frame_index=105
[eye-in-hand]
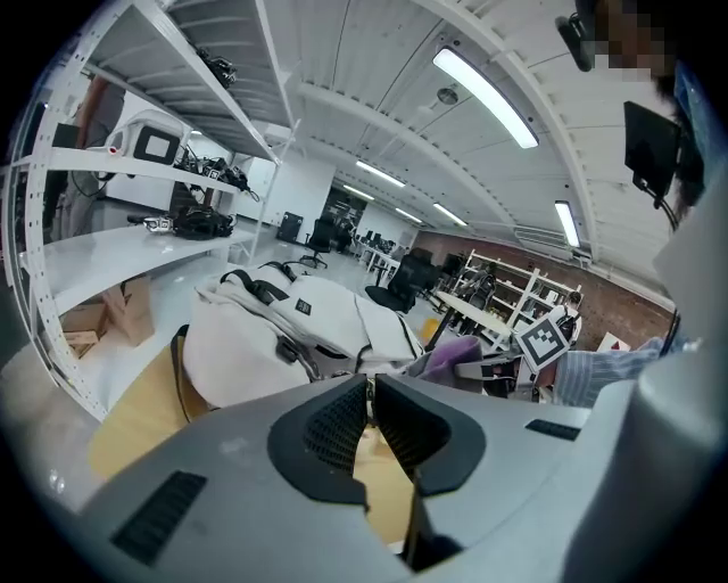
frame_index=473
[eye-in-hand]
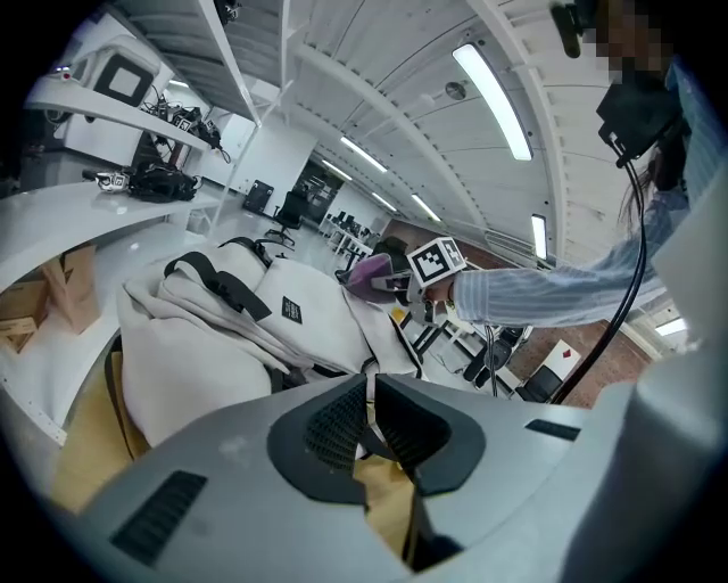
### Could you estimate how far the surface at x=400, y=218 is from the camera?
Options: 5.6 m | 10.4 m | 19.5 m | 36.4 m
5.6 m

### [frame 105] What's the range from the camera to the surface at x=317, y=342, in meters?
0.3 m

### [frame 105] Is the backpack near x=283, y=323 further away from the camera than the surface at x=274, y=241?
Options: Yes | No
No

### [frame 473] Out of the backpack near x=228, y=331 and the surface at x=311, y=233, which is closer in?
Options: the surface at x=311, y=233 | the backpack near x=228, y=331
the backpack near x=228, y=331

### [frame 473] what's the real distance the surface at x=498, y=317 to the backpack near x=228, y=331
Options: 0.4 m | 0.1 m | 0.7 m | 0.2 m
0.4 m

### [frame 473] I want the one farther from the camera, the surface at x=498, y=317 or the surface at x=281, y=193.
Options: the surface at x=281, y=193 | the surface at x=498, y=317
the surface at x=281, y=193

